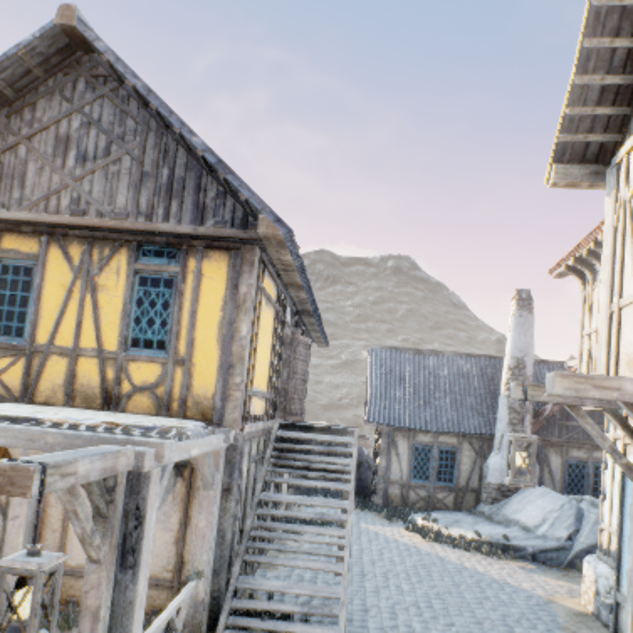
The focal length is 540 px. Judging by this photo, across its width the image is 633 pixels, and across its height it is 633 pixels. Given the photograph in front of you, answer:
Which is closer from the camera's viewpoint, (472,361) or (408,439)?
(408,439)

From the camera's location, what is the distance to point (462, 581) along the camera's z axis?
11108 millimetres

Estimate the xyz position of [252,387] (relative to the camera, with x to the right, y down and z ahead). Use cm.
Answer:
(-105, 122, 890)

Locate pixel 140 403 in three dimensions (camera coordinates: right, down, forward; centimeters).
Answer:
(-270, 138, 825)

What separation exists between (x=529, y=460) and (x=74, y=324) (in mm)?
6886

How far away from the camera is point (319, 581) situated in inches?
407

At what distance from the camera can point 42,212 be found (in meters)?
8.61

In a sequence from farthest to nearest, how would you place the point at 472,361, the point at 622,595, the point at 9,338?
the point at 472,361 → the point at 9,338 → the point at 622,595

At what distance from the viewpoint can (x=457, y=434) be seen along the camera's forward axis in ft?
61.1

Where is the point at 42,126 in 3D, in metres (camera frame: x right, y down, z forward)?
(-4.25, -2.90, 8.81)

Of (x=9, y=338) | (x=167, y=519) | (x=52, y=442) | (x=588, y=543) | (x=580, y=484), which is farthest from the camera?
(x=580, y=484)

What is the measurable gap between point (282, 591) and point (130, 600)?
3552 mm

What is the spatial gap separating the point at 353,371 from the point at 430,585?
66.0m

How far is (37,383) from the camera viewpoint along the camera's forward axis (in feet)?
27.6

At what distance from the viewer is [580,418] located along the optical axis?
5.63 m

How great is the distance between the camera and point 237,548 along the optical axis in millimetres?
8507

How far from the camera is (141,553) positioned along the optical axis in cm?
483

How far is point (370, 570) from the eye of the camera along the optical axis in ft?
37.4

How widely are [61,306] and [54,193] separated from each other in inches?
68.0

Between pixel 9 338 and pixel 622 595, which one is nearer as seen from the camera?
pixel 622 595

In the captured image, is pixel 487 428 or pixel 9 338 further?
pixel 487 428

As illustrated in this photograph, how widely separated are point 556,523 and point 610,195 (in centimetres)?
1061

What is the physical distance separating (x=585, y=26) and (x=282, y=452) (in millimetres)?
8811
